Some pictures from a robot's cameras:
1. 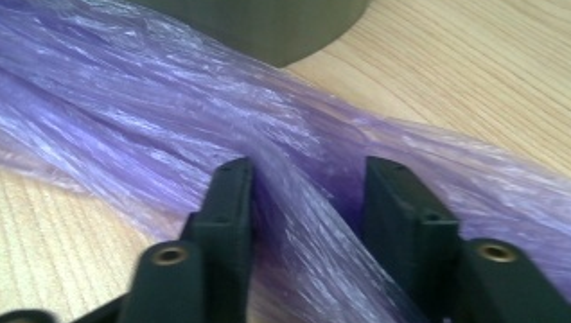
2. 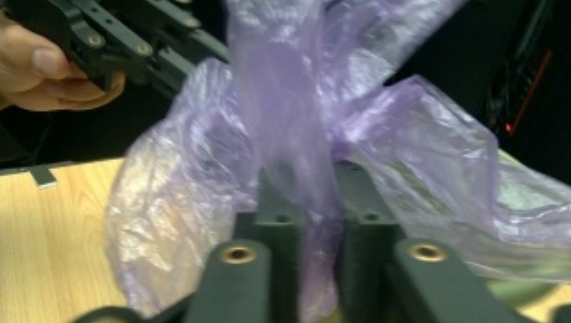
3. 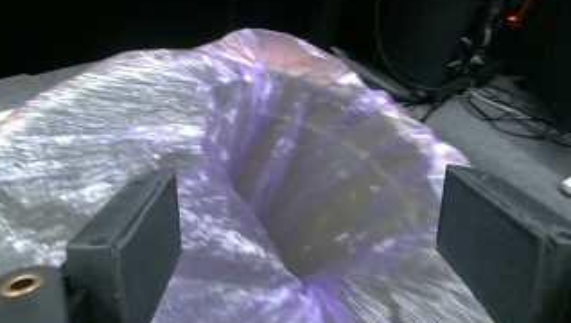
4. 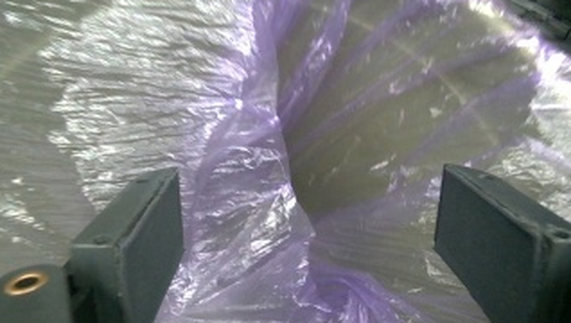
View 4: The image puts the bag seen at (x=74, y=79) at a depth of 0.119 m.
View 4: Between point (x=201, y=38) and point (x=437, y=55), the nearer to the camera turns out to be point (x=201, y=38).
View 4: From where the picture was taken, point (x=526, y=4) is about 1.612 m away.
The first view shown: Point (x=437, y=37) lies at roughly 0.155 m from the camera.
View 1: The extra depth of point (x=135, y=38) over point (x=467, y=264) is 0.052 m.
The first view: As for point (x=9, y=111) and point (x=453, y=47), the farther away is point (x=453, y=47).
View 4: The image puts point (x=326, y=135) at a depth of 0.197 m.
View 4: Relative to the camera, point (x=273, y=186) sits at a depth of 0.134 m.
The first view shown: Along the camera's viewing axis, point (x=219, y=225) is 0.066 m out.
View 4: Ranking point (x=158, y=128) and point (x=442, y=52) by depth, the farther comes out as point (x=442, y=52).
